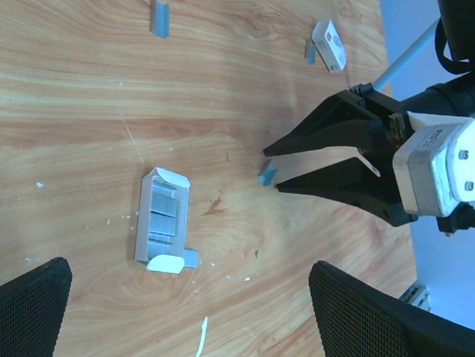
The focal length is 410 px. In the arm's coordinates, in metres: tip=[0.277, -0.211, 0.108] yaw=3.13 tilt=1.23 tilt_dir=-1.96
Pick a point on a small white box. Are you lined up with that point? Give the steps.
Small white box: at (327, 41)
Spot straight below the gripper: (55, 273)
Offset right in the picture ≈ 0.297 m
Offset up in the picture ≈ 0.278 m
Picture right, in the arm's axes = (cos(yaw), sin(yaw)) = (cos(3.13), sin(3.13)) = (-1.000, 0.012)
Picture up, in the arm's axes = (-sin(yaw), cos(yaw)) = (-0.012, -1.000)
Move = offset right × picture right + offset up × picture up = 0.297 × (-1.000, 0.012) + 0.278 × (-0.012, -1.000) = (-0.300, -0.274) m
New position = tip + move = (0.277, -0.211) + (-0.300, -0.274) = (-0.023, -0.485) m
Distance to move = √((-0.300)² + (-0.274)²) = 0.406 m
Lined up (within 0.02 m)? 0.406 ≥ 0.02, so no
